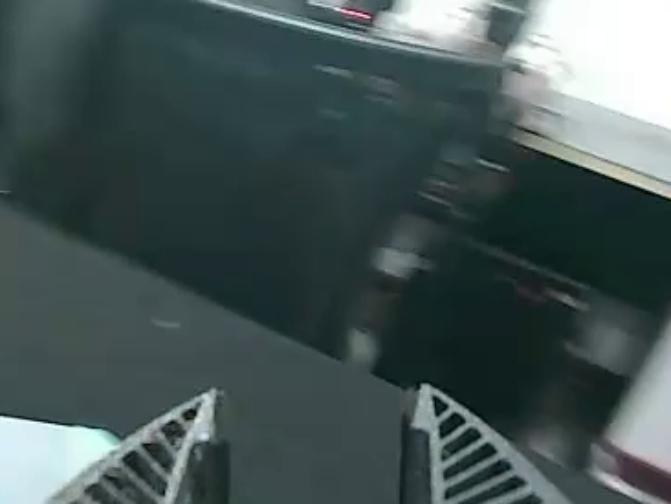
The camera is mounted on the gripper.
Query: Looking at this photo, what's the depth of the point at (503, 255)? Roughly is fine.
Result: The camera is 163 centimeters from the point at (503, 255).
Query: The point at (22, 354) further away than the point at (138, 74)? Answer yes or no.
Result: no
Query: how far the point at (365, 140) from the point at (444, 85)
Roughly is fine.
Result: roughly 9 centimeters
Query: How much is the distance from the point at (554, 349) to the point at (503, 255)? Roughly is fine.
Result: Around 23 centimeters, point to point.
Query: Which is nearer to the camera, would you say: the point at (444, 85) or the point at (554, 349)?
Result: The closer one is the point at (444, 85).
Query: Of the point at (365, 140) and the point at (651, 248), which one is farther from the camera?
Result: The point at (651, 248).
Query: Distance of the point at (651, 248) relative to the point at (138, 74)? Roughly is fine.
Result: They're about 116 centimeters apart.
